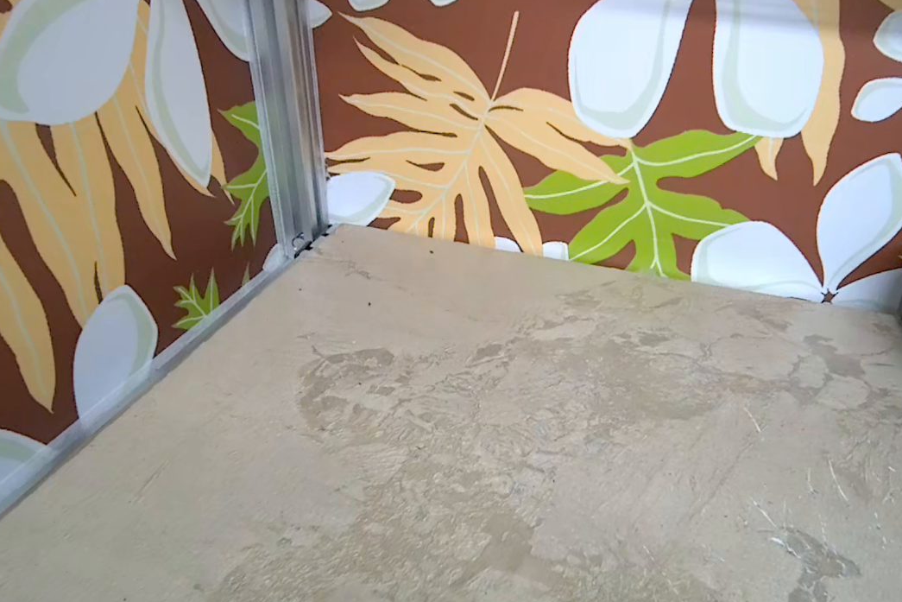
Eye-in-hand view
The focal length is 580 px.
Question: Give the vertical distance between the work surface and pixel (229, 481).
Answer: 0.0 in

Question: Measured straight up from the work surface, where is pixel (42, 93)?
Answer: 5.0 in

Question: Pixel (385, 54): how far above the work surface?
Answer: 4.9 in

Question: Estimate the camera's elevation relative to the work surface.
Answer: 8.3 in

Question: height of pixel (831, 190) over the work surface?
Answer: 2.7 in

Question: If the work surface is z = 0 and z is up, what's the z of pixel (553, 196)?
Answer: 1.3 in

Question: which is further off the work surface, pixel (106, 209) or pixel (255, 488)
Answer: pixel (106, 209)

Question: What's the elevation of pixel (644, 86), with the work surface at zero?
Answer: 4.9 in

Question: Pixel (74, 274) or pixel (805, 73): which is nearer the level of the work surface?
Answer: pixel (74, 274)

